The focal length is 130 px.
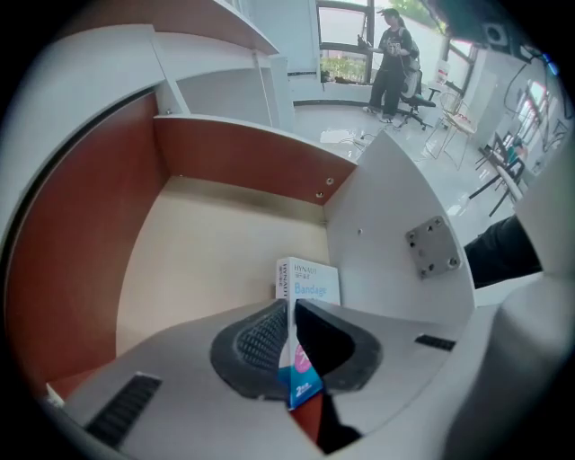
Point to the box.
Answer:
[309, 282]

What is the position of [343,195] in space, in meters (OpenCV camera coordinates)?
(0.077, -0.049, 0.182)

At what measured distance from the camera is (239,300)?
0.139m

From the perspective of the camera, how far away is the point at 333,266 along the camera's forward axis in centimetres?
18.3

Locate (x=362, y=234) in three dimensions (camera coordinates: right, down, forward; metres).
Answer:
(0.082, 0.005, 0.142)

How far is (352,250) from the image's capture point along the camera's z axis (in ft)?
0.505

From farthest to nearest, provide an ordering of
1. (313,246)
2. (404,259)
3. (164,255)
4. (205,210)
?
(313,246) → (205,210) → (164,255) → (404,259)

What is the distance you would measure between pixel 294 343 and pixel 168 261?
161 mm

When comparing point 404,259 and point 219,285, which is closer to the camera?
point 404,259

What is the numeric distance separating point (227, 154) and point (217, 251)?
12.0 centimetres

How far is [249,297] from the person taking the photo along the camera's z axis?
0.143 meters

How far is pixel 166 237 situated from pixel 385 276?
24.4 cm

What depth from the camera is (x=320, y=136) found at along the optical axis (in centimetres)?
119.6

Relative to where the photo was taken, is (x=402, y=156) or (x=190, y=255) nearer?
(x=402, y=156)

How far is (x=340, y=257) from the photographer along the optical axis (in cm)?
17.3

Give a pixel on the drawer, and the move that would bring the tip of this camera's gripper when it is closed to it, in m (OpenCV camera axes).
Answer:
[207,233], offset (-0.111, -0.049, 0.043)

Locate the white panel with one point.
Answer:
(395,242)

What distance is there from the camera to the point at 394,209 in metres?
0.106

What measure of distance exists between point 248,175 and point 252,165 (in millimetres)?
17

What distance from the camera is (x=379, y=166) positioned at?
0.124 meters
